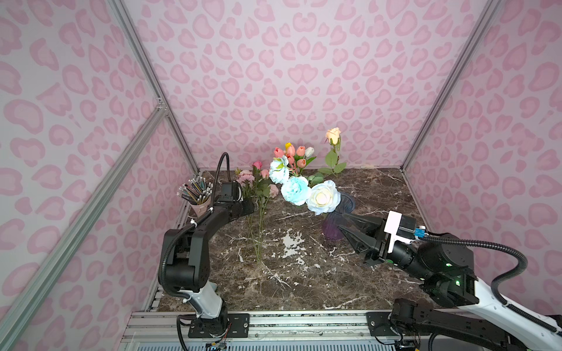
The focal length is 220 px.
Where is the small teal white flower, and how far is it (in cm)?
(279, 170), 52.3 cm
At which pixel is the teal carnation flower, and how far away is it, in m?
(296, 189), 0.554 m
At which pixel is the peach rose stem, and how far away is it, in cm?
(333, 135), 73.9 cm
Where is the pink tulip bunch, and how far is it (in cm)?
(299, 159), 83.4 cm
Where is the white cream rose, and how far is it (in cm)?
(323, 198), 55.3 cm
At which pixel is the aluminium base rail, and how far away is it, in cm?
(244, 330), 74.3 cm
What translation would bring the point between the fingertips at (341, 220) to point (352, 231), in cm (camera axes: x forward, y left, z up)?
-2.4, -1.6, -1.8
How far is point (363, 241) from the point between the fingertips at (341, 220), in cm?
6.2
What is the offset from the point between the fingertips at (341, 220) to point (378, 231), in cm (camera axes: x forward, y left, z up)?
-1.4, -7.3, -2.1
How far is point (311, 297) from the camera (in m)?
0.811
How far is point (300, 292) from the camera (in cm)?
82.3
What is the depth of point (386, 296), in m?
0.811
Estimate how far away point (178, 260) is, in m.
0.500
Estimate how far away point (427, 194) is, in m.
1.100
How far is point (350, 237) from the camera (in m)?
0.470
